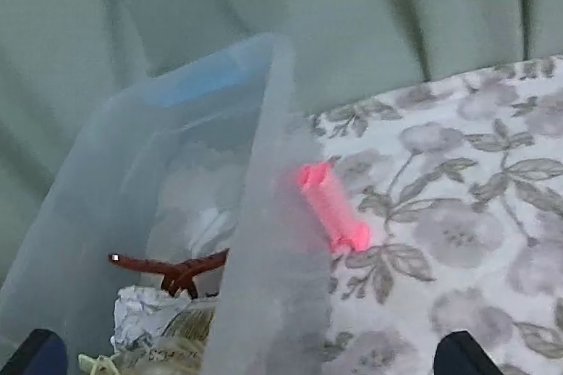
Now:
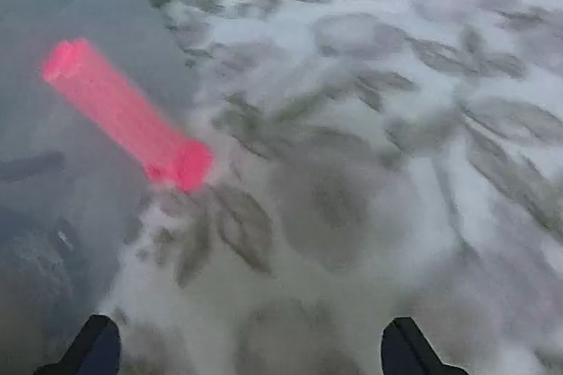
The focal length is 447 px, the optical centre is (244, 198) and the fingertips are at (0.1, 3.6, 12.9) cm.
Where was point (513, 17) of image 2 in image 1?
[518, 107]
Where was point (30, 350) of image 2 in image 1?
[297, 373]
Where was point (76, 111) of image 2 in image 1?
[309, 207]
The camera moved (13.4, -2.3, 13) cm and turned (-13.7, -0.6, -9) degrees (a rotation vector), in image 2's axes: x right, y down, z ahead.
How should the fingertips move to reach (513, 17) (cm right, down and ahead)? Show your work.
In image 1: (518, 107)
Lens distortion: too large to triangulate
Depth by eye ~ 21.7 cm
Right of the camera ~ 16.2 cm
Down from the camera ~ -10.8 cm
From the fingertips = (right, down, depth) - fingertips = (16.2, -10.8, 21.7) - (0.1, 3.6, 12.9) = (16.1, -14.4, 8.8) cm
Between the fingers? no
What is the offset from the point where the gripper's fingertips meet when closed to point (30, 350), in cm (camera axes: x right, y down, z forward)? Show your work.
In image 1: (297, 373)
Lens distortion: too large to triangulate
Depth by eye ~ 18.7 cm
Right of the camera ~ -10.2 cm
Down from the camera ~ 7.2 cm
From the fingertips = (right, down, depth) - fingertips = (-10.2, 7.2, 18.7) - (0.1, 3.6, 12.9) = (-10.3, 3.6, 5.8) cm
Between the fingers? no
